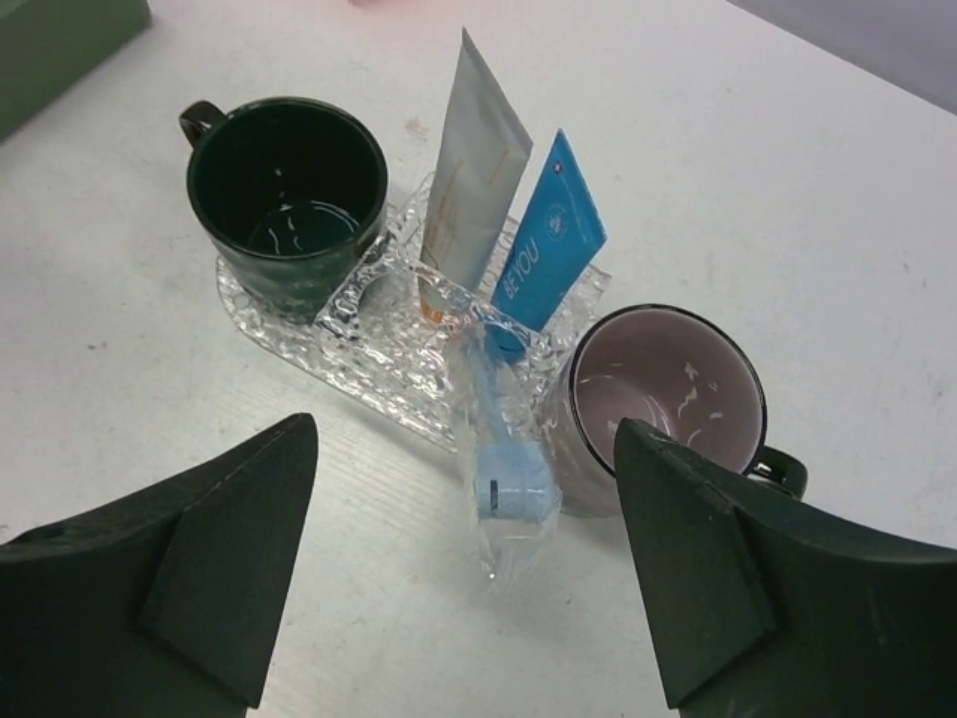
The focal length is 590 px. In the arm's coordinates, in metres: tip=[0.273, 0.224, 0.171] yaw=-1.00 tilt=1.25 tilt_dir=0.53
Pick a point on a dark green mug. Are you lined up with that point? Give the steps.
Dark green mug: at (287, 175)
Going straight down, the gripper lands at: (430, 512)
Error right in the image ~ -0.085 m
Error up in the image ~ 0.173 m
Image right, in the arm's axes = (cos(yaw), sin(yaw)) = (cos(-1.00), sin(-1.00)) = (0.540, -0.841)
Image up, in the arm's axes = (-sin(yaw), cos(yaw)) = (0.841, 0.540)
Move = error right * image right + error up * image up = -0.085 * (0.540, -0.841) + 0.173 * (0.841, 0.540) = (0.100, 0.165) m
Goal = tip + move = (0.273, 0.224) + (0.100, 0.165) = (0.373, 0.389) m
Length of the move = sqrt(0.100**2 + 0.165**2) = 0.193 m
Lined up (within 0.02 m)? 0.193 >= 0.02, so no
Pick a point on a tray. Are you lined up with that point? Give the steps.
Tray: at (344, 344)
Going straight down, the gripper lands at: (430, 512)
Error right in the image ~ -0.042 m
Error up in the image ~ 0.062 m
Image right, in the arm's axes = (cos(yaw), sin(yaw)) = (cos(-1.00), sin(-1.00)) = (0.540, -0.841)
Image up, in the arm's axes = (-sin(yaw), cos(yaw)) = (0.841, 0.540)
Move = error right * image right + error up * image up = -0.042 * (0.540, -0.841) + 0.062 * (0.841, 0.540) = (0.029, 0.069) m
Goal = tip + move = (0.273, 0.224) + (0.029, 0.069) = (0.302, 0.293) m
Length of the move = sqrt(0.029**2 + 0.069**2) = 0.075 m
Lined up (within 0.02 m)? 0.075 >= 0.02, so no
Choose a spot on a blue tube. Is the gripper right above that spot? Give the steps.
Blue tube: at (559, 235)
Going straight down, the gripper lands at: (430, 512)
Error right in the image ~ 0.039 m
Error up in the image ~ 0.084 m
Image right, in the arm's axes = (cos(yaw), sin(yaw)) = (cos(-1.00), sin(-1.00)) = (0.540, -0.841)
Image up, in the arm's axes = (-sin(yaw), cos(yaw)) = (0.841, 0.540)
Move = error right * image right + error up * image up = 0.039 * (0.540, -0.841) + 0.084 * (0.841, 0.540) = (0.092, 0.013) m
Goal = tip + move = (0.273, 0.224) + (0.092, 0.013) = (0.365, 0.237) m
Length of the move = sqrt(0.092**2 + 0.013**2) = 0.093 m
Lined up (within 0.02 m)? 0.093 >= 0.02, so no
